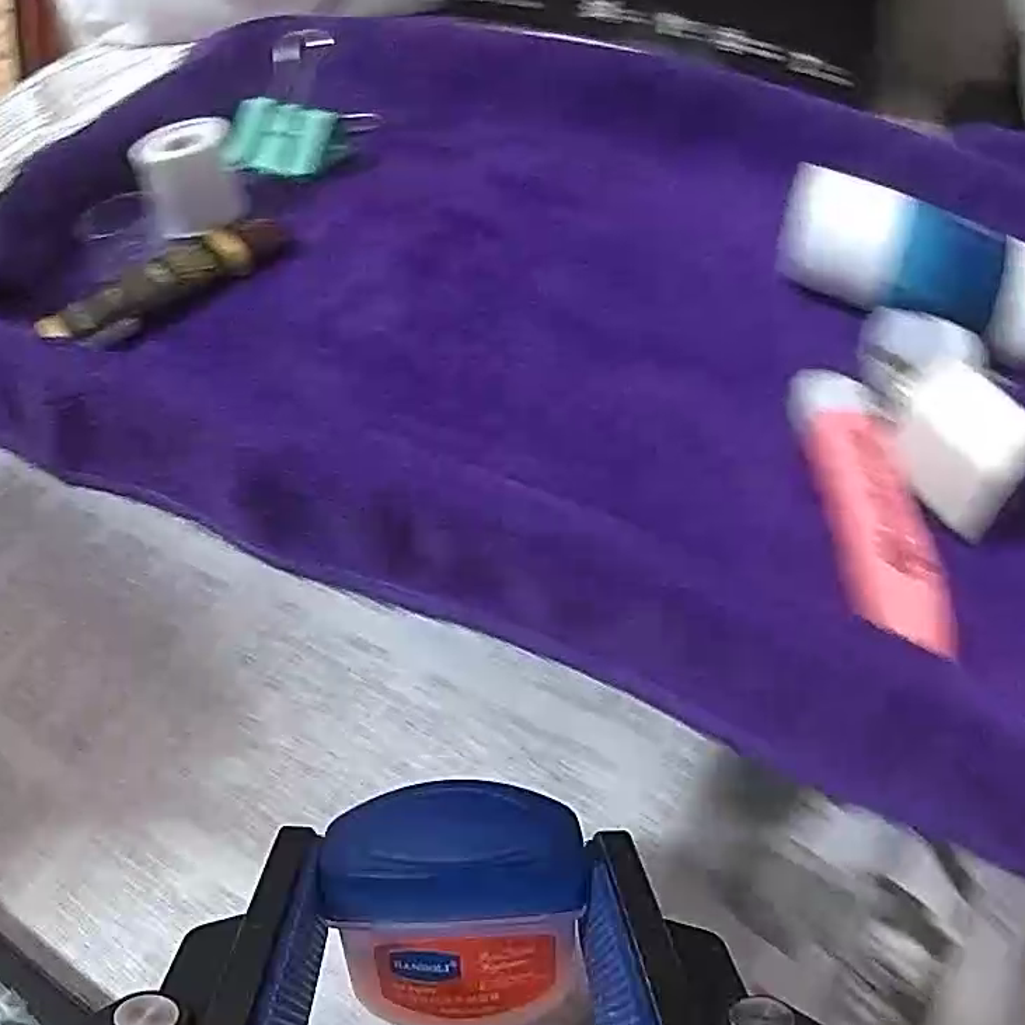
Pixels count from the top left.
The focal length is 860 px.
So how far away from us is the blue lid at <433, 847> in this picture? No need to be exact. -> ~4 inches.
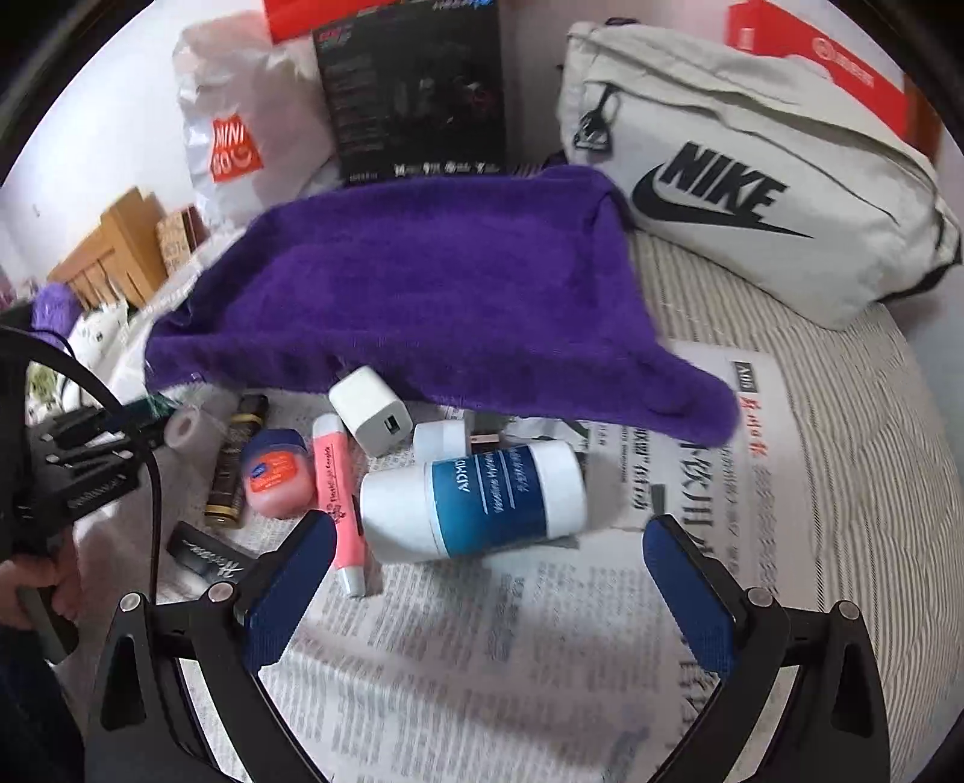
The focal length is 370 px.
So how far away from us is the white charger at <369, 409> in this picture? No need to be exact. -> ~6 inches.
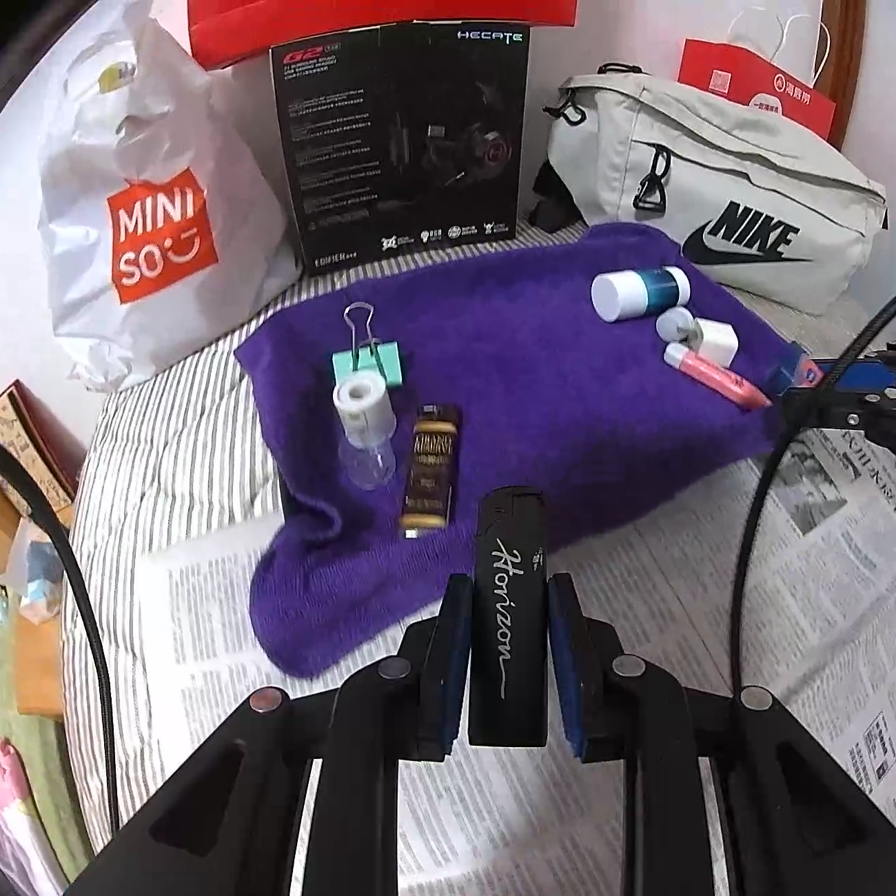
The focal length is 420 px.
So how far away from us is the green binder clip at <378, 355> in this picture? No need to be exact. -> ~9 inches.
